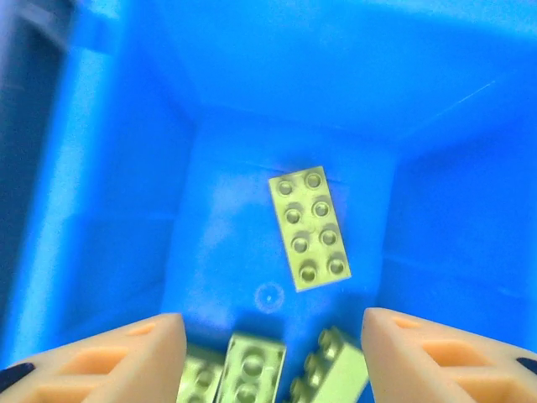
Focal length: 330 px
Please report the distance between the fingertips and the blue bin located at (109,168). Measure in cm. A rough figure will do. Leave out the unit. 7
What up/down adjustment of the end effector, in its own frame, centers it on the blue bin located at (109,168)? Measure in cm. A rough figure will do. 4 up
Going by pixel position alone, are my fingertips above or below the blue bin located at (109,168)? below
